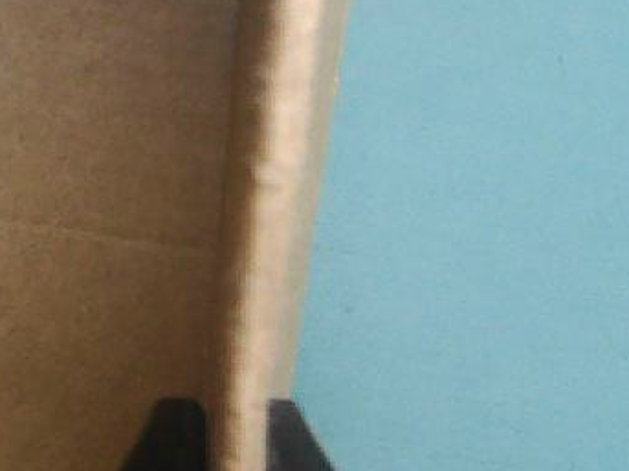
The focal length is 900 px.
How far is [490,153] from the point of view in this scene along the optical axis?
335 mm

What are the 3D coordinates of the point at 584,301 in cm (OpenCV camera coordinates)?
(9.4, 2.3, 33.5)

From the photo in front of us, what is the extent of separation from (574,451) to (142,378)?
196 millimetres

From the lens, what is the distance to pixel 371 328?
1.056 feet

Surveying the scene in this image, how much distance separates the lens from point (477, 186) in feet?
1.092

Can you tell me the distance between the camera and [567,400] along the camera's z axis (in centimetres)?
33.1

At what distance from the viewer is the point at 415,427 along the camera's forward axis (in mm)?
321

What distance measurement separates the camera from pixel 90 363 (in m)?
0.186

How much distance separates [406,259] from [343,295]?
2.6cm

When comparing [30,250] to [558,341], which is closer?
[30,250]

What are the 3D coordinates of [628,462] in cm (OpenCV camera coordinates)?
(10.8, 7.9, 33.2)

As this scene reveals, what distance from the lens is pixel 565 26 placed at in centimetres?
34.3

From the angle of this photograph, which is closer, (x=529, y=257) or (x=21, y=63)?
(x=21, y=63)

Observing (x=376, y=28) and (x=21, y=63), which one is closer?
(x=21, y=63)

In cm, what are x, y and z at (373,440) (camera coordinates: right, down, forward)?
(2.0, 7.1, 31.8)

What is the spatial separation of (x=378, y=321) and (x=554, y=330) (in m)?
0.062

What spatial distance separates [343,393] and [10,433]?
0.150 m

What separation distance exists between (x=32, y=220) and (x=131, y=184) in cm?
2.2

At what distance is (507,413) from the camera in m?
0.327

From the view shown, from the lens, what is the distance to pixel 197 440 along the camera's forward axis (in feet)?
0.340

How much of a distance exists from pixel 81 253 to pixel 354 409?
0.161 meters
